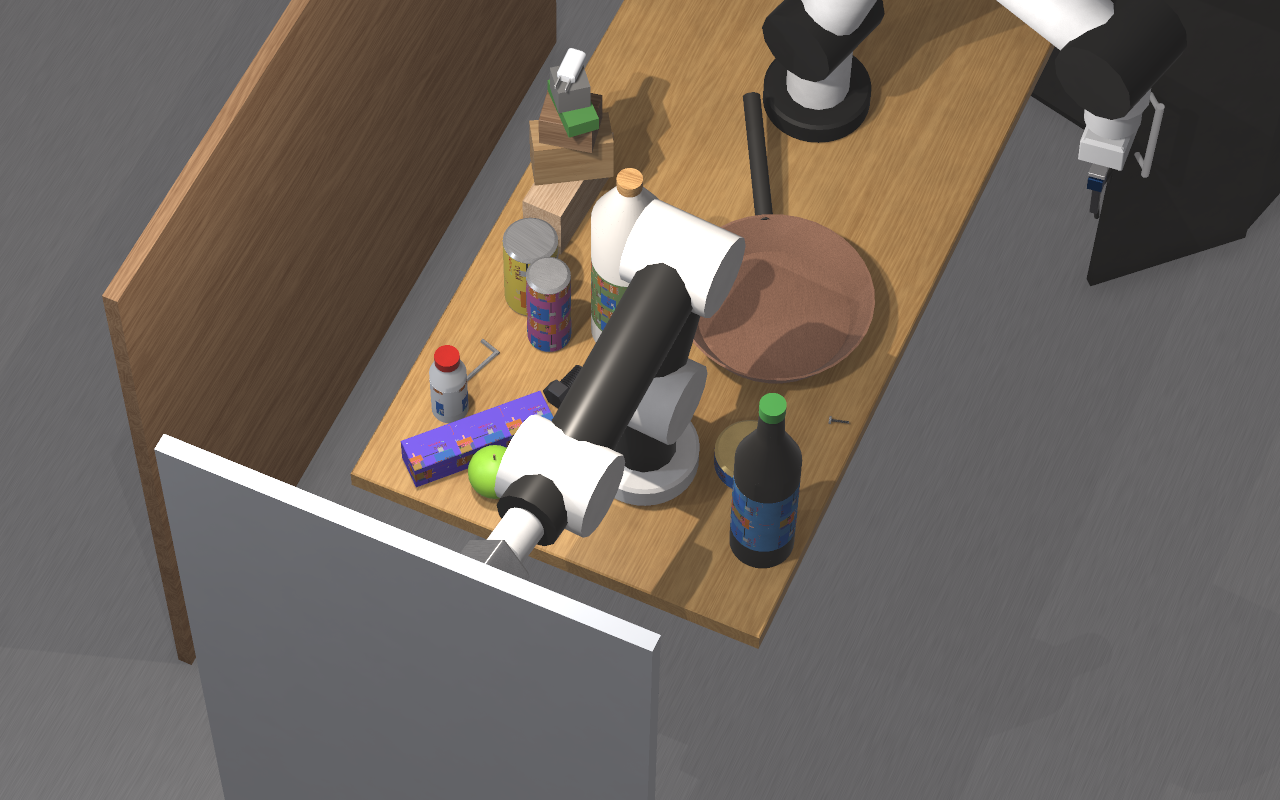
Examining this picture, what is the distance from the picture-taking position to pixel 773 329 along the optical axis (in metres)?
4.312

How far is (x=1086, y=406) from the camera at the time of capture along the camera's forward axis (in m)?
5.084

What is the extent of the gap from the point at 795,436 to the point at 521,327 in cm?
36.2

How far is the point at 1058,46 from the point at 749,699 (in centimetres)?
118.8

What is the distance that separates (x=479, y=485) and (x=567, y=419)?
312 mm

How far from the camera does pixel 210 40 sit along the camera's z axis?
5.410 metres

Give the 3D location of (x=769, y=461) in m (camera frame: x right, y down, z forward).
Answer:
(0.144, 0.068, 3.964)

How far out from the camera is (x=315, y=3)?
14.251 feet

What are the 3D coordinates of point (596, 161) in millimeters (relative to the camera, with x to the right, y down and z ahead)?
(-52, -288, 4301)

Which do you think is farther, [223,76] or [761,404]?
[223,76]

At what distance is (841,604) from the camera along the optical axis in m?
4.910

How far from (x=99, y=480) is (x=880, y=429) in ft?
3.620

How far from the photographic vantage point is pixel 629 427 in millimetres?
4091

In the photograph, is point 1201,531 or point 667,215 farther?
point 1201,531

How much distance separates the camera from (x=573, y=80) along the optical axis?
417.6 cm

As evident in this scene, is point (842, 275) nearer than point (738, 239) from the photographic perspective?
No

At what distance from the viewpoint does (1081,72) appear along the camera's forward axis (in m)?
3.994
